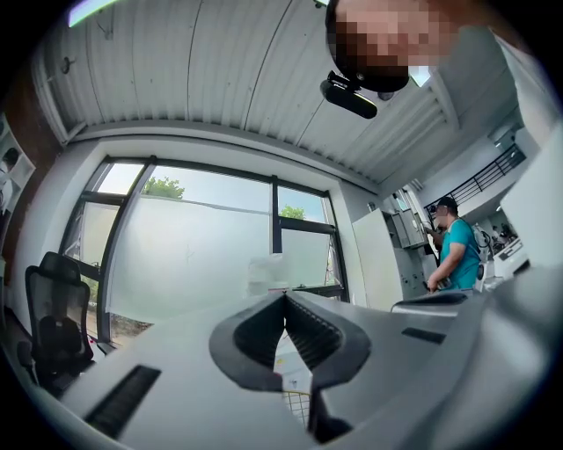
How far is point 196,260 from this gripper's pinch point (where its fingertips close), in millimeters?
1254

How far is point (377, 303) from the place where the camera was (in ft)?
3.389

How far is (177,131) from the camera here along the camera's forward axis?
105.9 centimetres

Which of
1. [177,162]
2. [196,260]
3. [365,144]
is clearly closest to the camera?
[196,260]

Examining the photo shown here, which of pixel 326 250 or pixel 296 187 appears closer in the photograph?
pixel 326 250

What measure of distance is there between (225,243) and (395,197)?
13.048ft

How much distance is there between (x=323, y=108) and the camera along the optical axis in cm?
115.7

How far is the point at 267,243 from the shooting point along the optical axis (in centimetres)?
138.8

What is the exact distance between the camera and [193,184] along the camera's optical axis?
1327 millimetres

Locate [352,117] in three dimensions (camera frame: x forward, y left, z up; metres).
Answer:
(1.215, -0.838, 1.300)

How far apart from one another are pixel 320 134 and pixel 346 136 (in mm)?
357

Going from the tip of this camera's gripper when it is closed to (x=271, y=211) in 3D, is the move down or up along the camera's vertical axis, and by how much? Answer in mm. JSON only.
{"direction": "up", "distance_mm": 216}

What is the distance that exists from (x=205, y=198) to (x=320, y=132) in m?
1.593

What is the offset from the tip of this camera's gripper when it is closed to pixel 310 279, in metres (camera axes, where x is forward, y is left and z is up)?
(1.335, -0.312, -0.574)

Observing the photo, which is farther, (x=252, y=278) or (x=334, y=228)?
(x=334, y=228)

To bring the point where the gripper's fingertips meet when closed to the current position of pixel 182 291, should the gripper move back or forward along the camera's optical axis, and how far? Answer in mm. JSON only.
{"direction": "forward", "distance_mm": 796}

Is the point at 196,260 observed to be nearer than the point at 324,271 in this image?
Yes

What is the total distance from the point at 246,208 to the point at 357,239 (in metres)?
1.330

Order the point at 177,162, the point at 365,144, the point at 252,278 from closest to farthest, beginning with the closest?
1. the point at 252,278
2. the point at 177,162
3. the point at 365,144

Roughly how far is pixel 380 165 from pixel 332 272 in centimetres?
195.7

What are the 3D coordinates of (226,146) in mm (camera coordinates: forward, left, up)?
(1308, 631, 901)

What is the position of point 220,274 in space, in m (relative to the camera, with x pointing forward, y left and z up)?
(1.092, 0.557, -0.444)

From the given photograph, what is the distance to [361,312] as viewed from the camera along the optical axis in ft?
0.226

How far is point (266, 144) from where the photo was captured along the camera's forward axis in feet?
4.614

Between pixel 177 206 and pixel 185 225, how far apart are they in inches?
9.38

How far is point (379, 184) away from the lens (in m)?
2.297

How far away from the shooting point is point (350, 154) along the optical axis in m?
1.721
